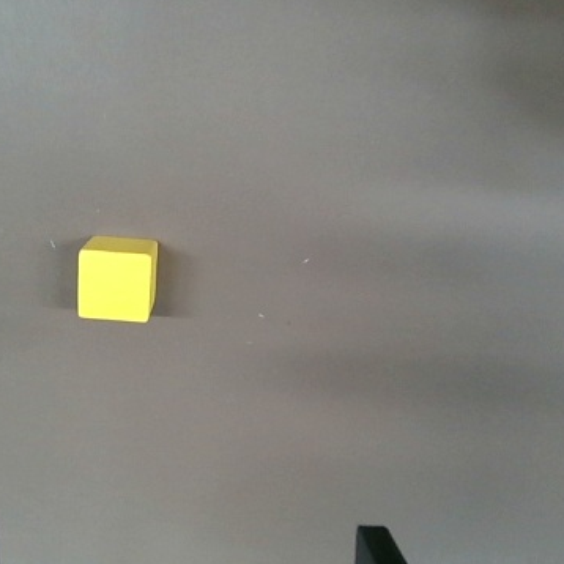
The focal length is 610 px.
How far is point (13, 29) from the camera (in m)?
0.410
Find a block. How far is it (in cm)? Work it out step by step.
Location: (115, 265)
Edges: (79, 276), (154, 281)
Apparent size = √((154 − 79)² + (281 − 276)²) = 75 px
Real size ≈ 5.1 cm
Distance from the camera = focal length × real size / apparent size = 610 × 5.1 / 75 = 41.5 cm
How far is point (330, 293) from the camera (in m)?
0.475
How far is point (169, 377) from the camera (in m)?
0.498
